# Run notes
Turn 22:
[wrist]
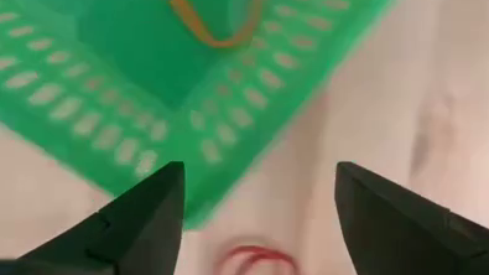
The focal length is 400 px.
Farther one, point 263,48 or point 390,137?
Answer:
Point 390,137
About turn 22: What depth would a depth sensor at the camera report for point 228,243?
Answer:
Around 176 millimetres
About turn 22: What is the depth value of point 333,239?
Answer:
Around 183 millimetres
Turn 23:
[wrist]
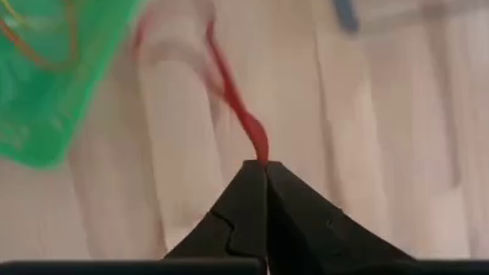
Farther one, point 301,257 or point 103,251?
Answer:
Point 103,251
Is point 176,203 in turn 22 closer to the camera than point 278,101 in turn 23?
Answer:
Yes
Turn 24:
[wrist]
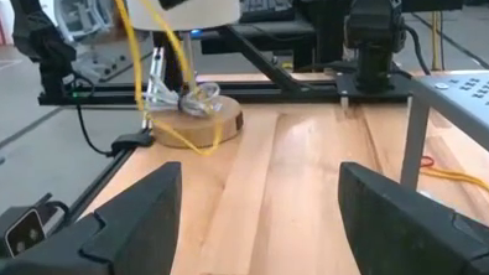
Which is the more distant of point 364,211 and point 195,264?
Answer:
Point 195,264
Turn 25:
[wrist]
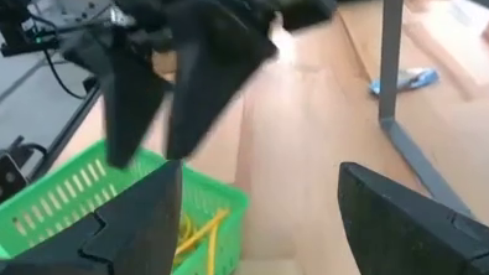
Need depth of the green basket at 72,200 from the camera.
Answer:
Around 305 millimetres
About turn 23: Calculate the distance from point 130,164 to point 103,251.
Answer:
Around 54 millimetres
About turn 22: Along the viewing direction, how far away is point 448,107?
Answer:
Around 171 millimetres
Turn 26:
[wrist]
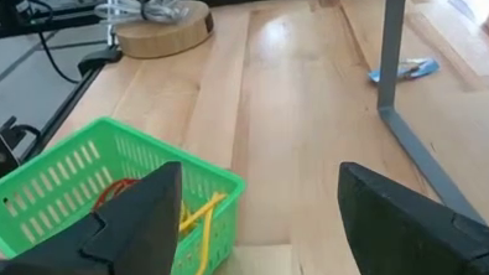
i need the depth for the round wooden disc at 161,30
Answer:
Around 524 millimetres
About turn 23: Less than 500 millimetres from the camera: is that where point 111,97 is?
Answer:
Yes
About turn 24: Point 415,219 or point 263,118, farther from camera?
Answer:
Point 263,118
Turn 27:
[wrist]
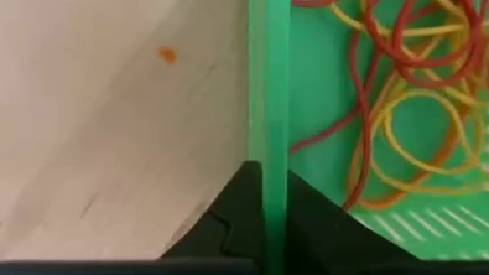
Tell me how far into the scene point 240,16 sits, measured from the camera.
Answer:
Around 126 millimetres
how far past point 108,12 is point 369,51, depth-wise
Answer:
Around 22 millimetres
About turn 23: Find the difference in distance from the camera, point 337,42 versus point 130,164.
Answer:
Around 60 millimetres
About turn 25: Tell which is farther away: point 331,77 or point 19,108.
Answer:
Point 19,108
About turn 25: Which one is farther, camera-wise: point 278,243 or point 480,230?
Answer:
Point 278,243
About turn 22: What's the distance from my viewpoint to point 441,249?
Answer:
Around 68 millimetres
